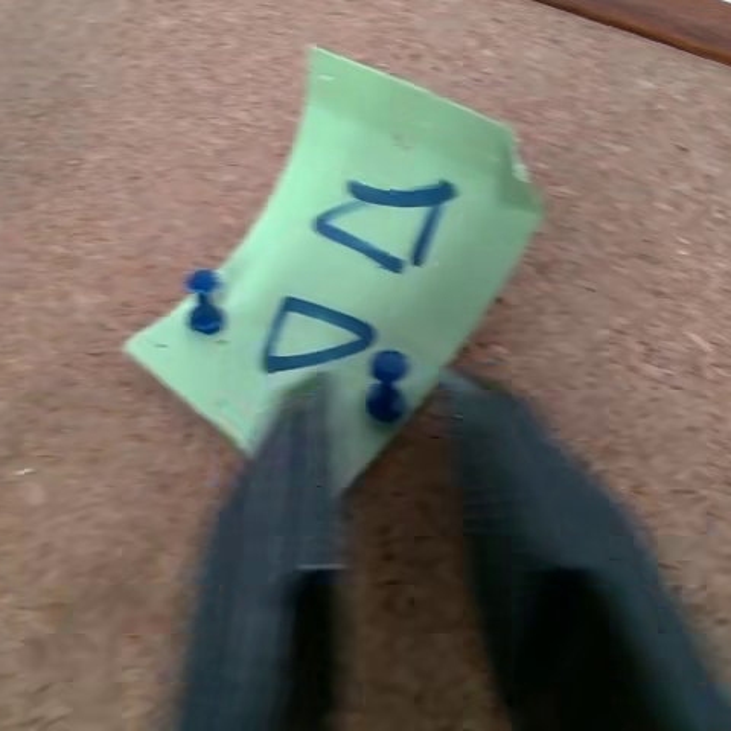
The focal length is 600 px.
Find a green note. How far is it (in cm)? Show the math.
Pixel: (399, 220)
Opposite edges: (234, 440), (449, 102)
Apparent size = √((449 − 234)² + (440 − 102)²) = 401 px
Real size ≈ 7.3 cm
Depth = focal length × real size ÷ apparent size = 600 × 7.3 ÷ 401 = 10.9 cm
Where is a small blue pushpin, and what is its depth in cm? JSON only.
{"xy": [389, 364], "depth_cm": 10.1}
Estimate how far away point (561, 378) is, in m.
0.110
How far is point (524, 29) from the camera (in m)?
0.158
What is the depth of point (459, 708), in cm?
8.6
